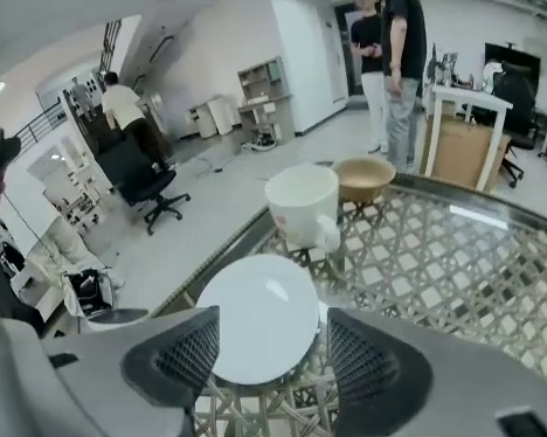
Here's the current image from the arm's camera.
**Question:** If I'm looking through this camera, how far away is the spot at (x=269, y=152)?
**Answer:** 2.66 m

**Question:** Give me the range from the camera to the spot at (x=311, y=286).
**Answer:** 0.20 m

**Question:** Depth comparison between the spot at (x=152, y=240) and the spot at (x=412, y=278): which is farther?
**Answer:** the spot at (x=152, y=240)

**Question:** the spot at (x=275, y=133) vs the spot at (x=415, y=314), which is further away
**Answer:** the spot at (x=275, y=133)

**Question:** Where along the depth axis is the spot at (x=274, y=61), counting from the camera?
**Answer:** 2.19 m

